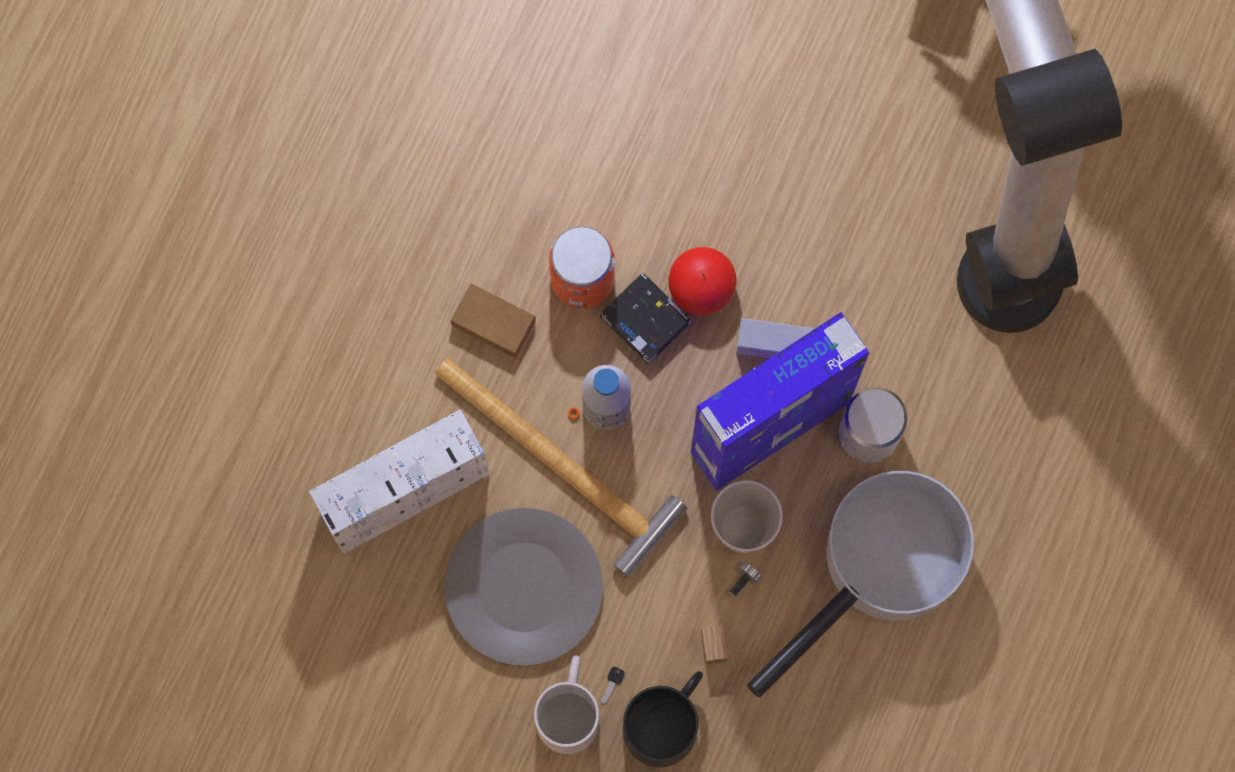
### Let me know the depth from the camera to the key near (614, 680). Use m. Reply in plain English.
The distance from the camera to the key near (614, 680) is 3.86m.

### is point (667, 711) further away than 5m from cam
no

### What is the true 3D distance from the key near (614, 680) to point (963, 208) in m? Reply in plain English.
Going straight from the key near (614, 680) to point (963, 208) covers 0.72m.

